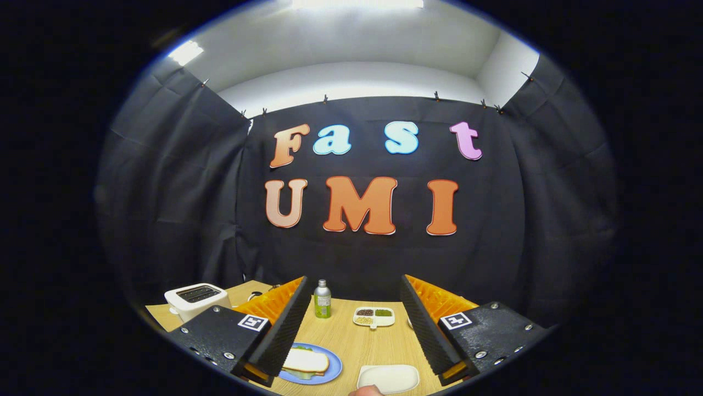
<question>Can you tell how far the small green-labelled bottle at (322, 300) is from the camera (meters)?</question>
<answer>approximately 0.560 m</answer>
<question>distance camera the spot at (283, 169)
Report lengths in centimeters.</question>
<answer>approximately 108.9 cm</answer>
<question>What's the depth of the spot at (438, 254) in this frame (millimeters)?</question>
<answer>approximately 803 mm</answer>
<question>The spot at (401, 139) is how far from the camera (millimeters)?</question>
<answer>approximately 985 mm</answer>
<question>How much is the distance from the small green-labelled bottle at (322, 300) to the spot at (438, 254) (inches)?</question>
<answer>approximately 23.4 in</answer>
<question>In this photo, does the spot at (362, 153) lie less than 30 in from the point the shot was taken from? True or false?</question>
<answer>false</answer>
